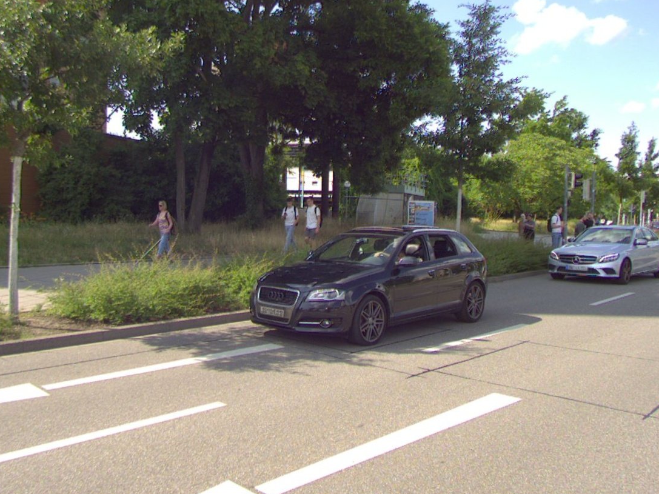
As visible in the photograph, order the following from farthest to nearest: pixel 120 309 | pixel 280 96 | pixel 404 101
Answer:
pixel 280 96 → pixel 404 101 → pixel 120 309

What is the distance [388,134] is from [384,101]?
3.06 m

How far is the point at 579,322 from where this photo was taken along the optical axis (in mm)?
9679

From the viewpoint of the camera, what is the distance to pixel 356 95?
64.7 ft

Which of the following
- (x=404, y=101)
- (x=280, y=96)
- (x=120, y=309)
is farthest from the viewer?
(x=280, y=96)

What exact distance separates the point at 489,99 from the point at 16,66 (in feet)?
36.8

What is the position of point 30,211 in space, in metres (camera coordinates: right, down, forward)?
(-13.38, -1.48, 25.60)

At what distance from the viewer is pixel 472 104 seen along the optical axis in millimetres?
15504

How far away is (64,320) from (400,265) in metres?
4.58

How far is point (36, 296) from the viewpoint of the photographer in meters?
9.40

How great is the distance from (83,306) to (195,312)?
1.58m

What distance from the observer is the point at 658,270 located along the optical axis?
17775 mm

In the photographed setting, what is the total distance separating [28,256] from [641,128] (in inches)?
1152

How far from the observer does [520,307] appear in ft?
36.3

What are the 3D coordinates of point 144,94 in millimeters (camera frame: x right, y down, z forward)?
(-5098, -4035, 16001)

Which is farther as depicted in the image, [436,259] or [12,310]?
[436,259]

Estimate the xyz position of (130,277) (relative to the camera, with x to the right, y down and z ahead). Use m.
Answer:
(-3.04, 0.45, 8.89)

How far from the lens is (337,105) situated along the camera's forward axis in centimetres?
1959

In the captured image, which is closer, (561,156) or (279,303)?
(279,303)

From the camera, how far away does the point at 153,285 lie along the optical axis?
28.8ft

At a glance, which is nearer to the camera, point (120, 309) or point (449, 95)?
point (120, 309)

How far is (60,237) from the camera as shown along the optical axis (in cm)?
1770

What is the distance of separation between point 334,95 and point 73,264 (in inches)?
383
